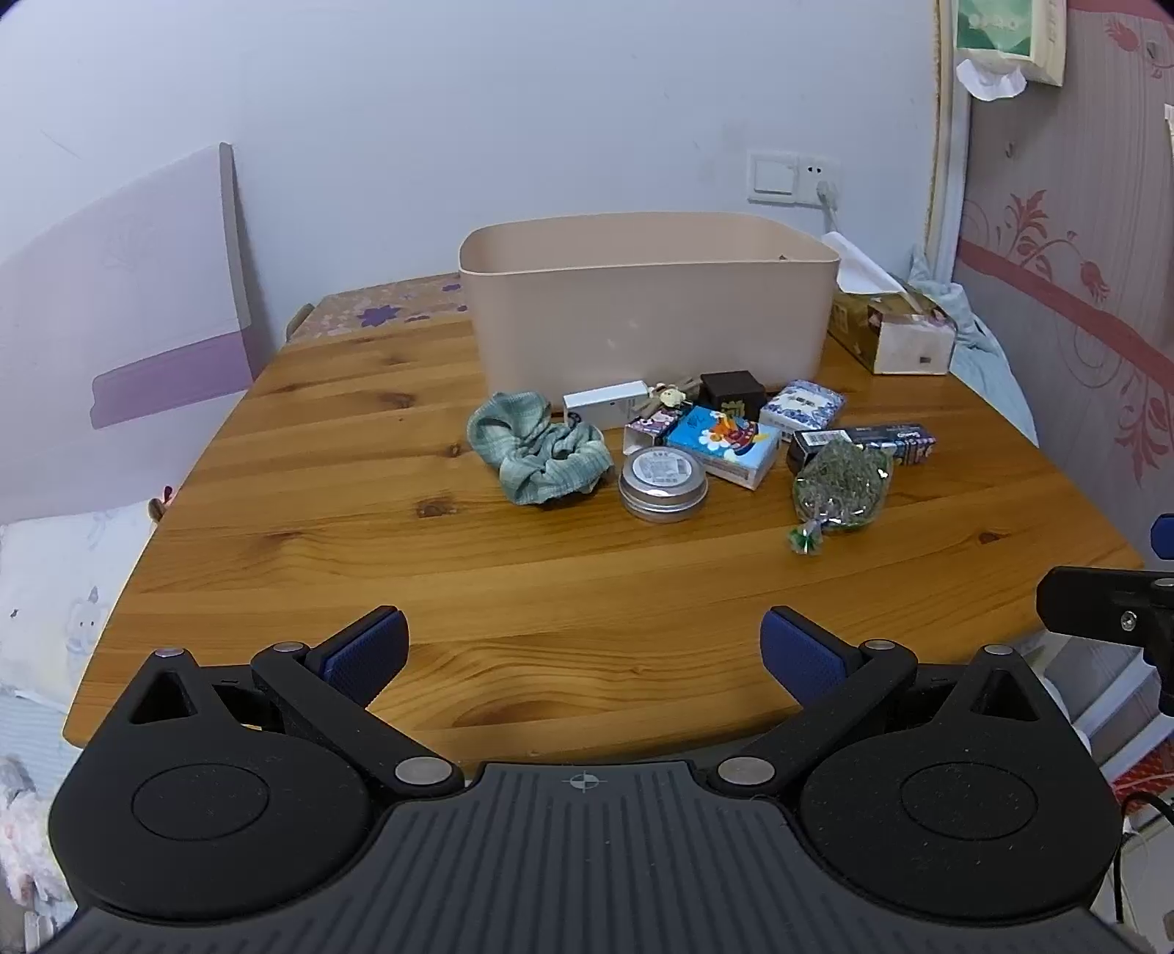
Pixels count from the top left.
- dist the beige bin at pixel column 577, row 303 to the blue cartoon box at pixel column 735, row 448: 14.0 cm
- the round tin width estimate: 5.2 cm
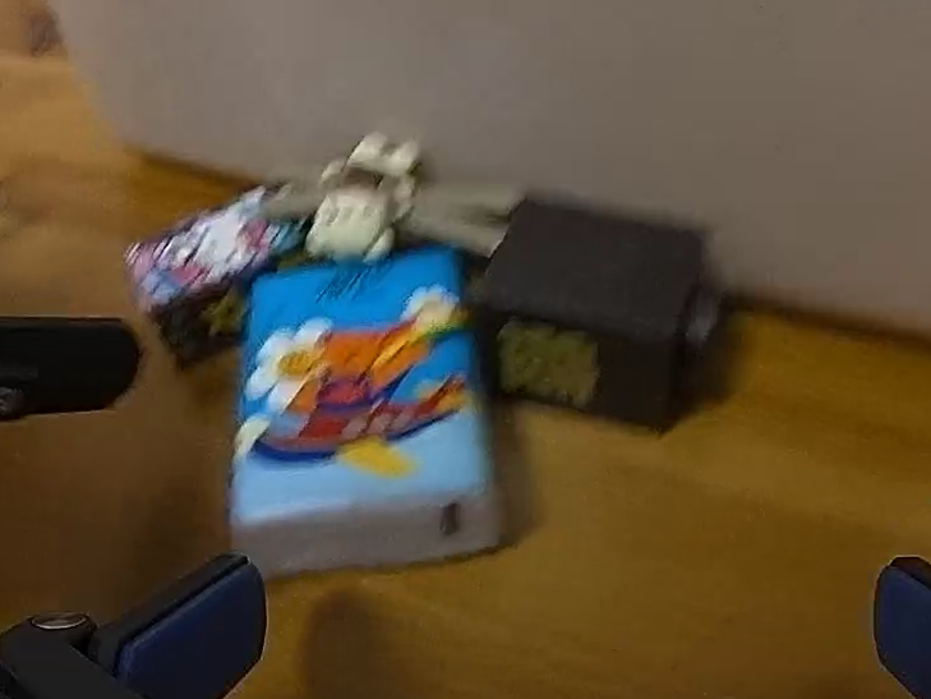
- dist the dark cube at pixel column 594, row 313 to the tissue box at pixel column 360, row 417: 4.8 cm
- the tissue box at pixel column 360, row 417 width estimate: 4.7 cm
